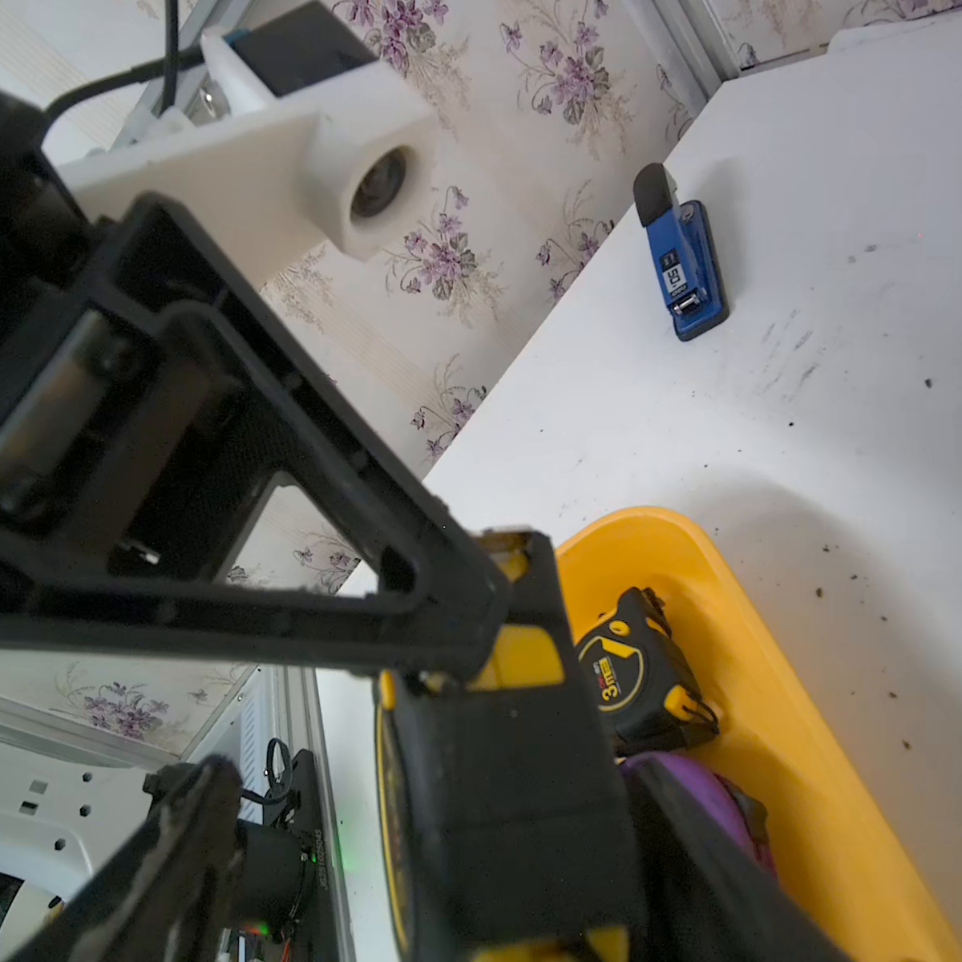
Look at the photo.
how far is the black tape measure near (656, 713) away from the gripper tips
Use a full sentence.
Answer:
From the end effector fingertips to the black tape measure near (656, 713) it is 7.8 inches.
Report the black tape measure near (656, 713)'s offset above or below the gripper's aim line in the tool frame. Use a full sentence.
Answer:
The gripper's vertical error to the black tape measure near (656, 713), expressed in its own frame, is 4.5 inches down.
